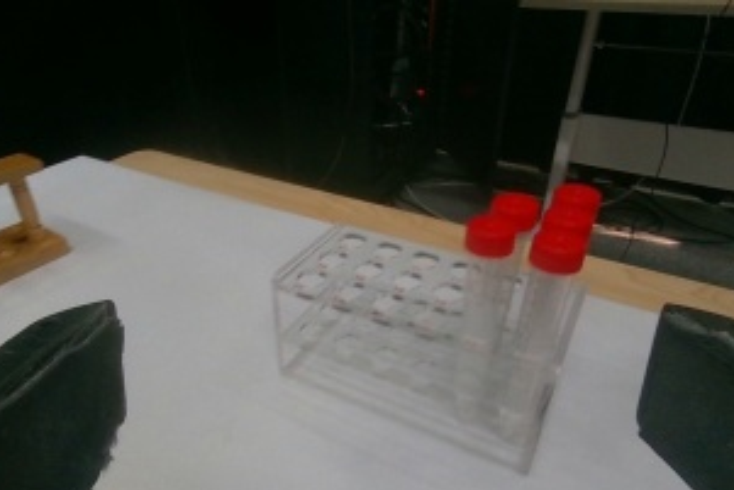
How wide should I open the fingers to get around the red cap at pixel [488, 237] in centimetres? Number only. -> 2.0
